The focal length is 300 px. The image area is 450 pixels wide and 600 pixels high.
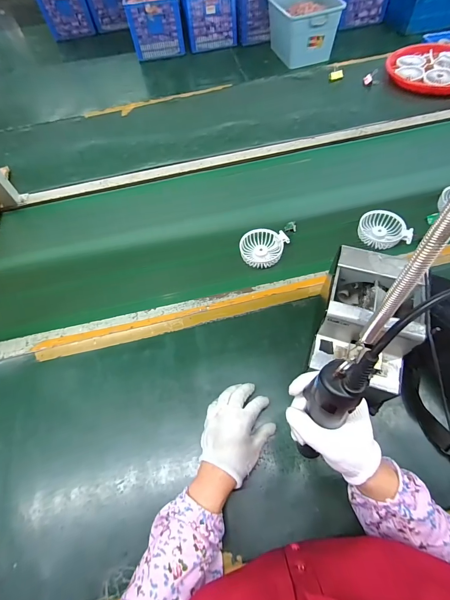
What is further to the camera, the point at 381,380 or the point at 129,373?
the point at 129,373

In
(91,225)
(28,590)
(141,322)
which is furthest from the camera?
(91,225)

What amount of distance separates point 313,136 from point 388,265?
56.9 cm

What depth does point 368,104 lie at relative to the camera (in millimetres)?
869

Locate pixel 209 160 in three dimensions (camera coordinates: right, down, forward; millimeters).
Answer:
(-42, -384, 824)

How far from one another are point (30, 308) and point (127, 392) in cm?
31.7

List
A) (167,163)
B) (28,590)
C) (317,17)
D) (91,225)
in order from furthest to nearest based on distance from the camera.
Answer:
1. (317,17)
2. (167,163)
3. (91,225)
4. (28,590)

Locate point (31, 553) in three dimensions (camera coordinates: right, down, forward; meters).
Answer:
(-0.266, 0.349, 0.411)

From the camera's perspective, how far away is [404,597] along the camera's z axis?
227 millimetres

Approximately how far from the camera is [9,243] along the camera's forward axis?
0.73 metres

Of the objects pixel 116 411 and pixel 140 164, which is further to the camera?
pixel 140 164

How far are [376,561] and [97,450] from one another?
40.1 centimetres

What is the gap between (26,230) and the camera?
744 mm

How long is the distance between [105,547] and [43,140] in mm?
1121

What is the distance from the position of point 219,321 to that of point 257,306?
0.261 feet

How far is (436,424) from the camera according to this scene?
1.433ft

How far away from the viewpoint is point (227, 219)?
32.01 inches

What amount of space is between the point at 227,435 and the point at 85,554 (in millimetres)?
247

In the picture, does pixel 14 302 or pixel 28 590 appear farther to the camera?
pixel 14 302

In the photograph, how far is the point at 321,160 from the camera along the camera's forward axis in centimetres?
72.5

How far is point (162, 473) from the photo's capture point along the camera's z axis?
17.69 inches

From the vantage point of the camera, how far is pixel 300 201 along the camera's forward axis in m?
0.78

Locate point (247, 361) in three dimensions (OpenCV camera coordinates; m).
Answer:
(0.040, 0.108, 0.525)
